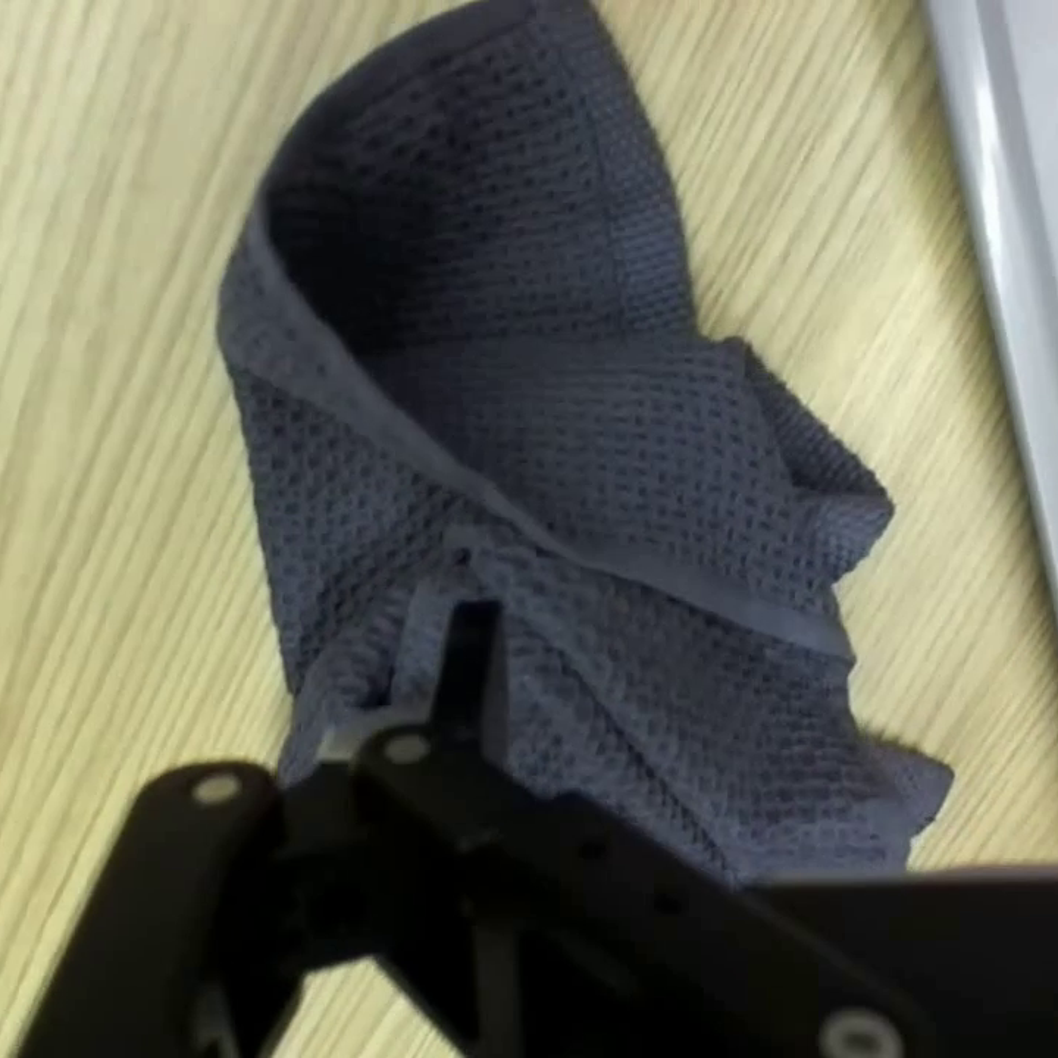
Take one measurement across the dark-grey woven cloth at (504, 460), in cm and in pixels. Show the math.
Physical size ≈ 13.2 cm
Endpoints: (255, 496), (815, 417)
Size in the image = √((815 - 255)² + (496 - 417)²) = 566 px
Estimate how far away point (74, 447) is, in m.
0.259
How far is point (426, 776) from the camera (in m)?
0.112
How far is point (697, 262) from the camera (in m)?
0.251
